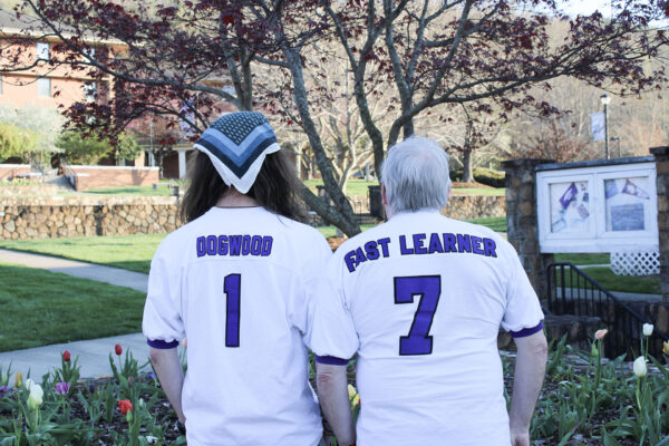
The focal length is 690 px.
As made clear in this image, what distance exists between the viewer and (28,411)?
3812mm

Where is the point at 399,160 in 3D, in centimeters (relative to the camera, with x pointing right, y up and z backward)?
(21, 20, -218)

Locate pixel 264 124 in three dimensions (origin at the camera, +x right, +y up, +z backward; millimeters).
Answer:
(-232, 328, -2301)

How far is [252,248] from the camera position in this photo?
215cm

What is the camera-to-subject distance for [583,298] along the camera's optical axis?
10031 millimetres

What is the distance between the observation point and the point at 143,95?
7008mm

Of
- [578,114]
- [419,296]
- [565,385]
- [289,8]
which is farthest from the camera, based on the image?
[578,114]

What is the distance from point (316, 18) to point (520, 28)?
3.03 meters

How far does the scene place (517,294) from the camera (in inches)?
83.7

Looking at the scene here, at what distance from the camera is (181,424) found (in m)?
2.54

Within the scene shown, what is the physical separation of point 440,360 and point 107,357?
17.3ft

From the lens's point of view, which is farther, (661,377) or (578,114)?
(578,114)

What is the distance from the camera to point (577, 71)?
6.58 metres

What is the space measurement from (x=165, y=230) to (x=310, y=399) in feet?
79.8

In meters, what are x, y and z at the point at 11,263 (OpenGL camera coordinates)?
(-6.52, -0.82, -13.97)

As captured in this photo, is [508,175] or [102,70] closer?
[102,70]

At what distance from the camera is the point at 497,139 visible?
140ft

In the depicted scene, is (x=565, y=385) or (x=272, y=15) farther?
(x=272, y=15)

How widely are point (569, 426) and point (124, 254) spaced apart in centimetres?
1374

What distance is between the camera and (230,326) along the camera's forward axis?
213cm

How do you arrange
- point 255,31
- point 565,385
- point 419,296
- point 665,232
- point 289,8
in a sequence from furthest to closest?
1. point 665,232
2. point 289,8
3. point 255,31
4. point 565,385
5. point 419,296

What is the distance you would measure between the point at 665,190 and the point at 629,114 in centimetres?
4675

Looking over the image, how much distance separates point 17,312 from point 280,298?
7.60 m
